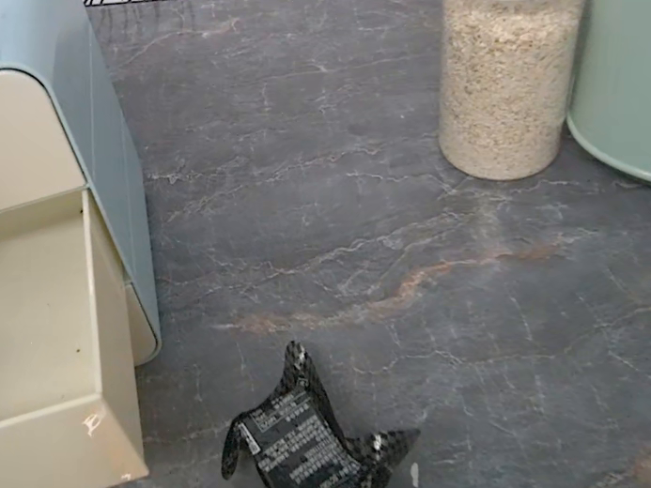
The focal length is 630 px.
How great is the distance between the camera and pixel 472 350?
301 millimetres

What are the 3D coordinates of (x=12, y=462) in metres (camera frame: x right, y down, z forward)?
(-0.096, 0.062, 0.185)

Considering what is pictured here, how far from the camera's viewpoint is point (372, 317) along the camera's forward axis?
0.32 meters

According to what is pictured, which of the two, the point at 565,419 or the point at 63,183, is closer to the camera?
the point at 63,183

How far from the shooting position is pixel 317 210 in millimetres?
363

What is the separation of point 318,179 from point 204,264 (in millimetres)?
85

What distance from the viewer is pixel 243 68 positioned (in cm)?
46.4

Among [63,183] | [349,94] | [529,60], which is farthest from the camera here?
[349,94]

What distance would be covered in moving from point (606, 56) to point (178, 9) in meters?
0.36

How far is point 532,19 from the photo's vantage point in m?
0.30

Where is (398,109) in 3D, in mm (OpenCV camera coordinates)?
(44, -82, 415)

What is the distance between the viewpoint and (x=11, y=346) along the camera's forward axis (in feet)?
0.81

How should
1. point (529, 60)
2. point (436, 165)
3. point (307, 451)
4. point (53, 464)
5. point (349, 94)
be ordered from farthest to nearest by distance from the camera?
point (349, 94), point (436, 165), point (529, 60), point (307, 451), point (53, 464)

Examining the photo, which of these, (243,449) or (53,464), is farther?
(243,449)

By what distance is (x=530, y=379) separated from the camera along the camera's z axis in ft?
0.96

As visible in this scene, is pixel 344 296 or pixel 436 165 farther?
pixel 436 165

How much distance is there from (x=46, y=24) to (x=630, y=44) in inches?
9.77

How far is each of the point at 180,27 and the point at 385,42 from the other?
177mm

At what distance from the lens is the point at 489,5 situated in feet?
0.97

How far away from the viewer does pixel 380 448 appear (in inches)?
10.45

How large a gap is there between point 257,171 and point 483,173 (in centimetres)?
12.9

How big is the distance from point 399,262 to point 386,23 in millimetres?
218

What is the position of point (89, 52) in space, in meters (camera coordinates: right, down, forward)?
(-0.113, -0.086, 0.280)
